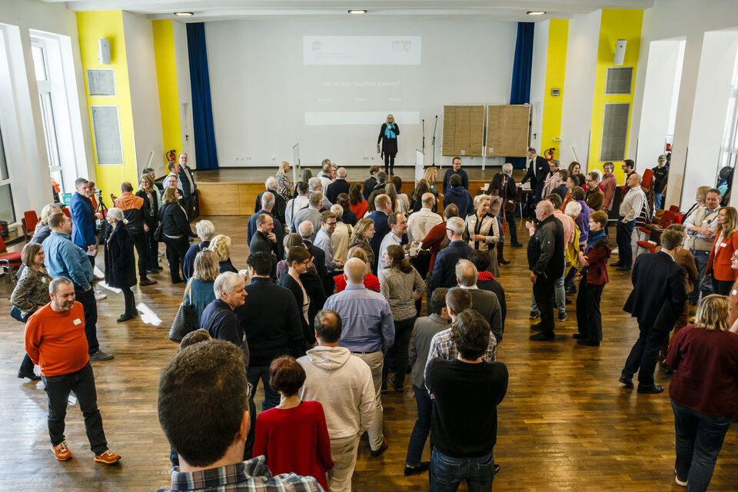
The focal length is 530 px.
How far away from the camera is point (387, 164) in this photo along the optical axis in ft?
45.7

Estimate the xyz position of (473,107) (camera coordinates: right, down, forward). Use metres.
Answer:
(2.79, -3.69, 14.09)

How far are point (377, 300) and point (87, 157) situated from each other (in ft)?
31.4

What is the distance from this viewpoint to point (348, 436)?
293 centimetres

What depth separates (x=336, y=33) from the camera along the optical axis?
13953 mm

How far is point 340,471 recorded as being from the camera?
3021 mm

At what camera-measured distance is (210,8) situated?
1027 centimetres

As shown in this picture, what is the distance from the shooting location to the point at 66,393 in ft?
12.3

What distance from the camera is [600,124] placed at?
1137 cm

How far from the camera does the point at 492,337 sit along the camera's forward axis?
321 centimetres

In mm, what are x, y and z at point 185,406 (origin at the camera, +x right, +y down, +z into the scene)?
(-414, 362, 1195)

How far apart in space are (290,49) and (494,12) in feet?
17.5

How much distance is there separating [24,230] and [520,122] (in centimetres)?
1141

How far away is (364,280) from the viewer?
3.88 metres

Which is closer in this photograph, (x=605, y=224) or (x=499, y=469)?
(x=499, y=469)

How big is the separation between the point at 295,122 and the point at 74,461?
1179 centimetres

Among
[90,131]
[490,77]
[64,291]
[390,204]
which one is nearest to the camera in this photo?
[64,291]

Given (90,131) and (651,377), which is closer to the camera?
(651,377)

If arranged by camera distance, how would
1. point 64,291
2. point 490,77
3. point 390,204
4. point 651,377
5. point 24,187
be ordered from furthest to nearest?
1. point 490,77
2. point 24,187
3. point 390,204
4. point 651,377
5. point 64,291

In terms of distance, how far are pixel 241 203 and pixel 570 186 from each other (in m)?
7.57

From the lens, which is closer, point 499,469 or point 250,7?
point 499,469

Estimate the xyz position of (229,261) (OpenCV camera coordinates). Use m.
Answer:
(-1.40, 0.16, 5.30)

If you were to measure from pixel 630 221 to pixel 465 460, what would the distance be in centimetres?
665
